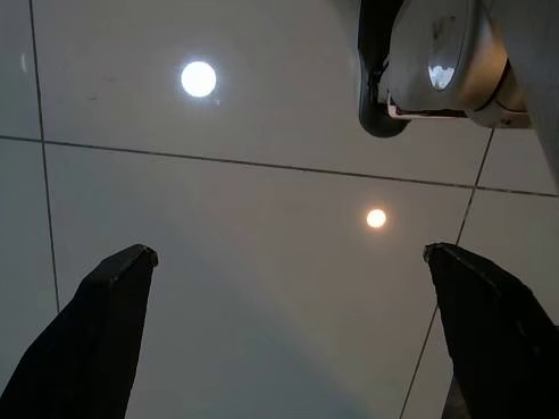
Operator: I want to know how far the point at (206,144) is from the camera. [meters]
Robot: 0.611
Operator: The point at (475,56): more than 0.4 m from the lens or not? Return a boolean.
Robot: False
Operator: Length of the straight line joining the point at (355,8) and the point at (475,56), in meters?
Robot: 0.395
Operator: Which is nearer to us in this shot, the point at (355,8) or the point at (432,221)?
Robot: point at (355,8)
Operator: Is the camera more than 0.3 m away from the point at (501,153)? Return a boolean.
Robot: True
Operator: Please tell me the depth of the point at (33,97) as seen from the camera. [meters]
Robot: 0.581
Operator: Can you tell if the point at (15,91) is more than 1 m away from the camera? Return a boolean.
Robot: False
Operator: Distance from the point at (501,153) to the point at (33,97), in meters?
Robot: 0.619
